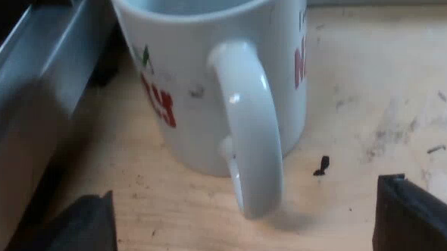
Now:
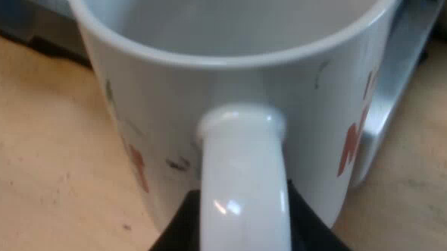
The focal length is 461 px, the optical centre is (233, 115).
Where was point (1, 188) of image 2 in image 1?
out of view
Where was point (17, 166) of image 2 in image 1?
out of view
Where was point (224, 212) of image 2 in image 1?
moved
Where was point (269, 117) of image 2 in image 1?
moved
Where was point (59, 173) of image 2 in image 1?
out of view
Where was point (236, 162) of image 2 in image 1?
moved
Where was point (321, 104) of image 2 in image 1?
moved
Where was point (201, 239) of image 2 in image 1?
moved
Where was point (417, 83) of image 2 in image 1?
[112, 84]
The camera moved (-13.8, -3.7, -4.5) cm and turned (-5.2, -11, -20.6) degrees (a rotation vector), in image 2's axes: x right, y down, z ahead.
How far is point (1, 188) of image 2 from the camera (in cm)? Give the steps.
Same point in image 1: out of view, so can't triangulate
Estimated depth ≈ 29.1 cm
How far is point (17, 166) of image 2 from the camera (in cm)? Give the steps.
Same point in image 1: out of view, so can't triangulate
Estimated depth ≈ 30.2 cm
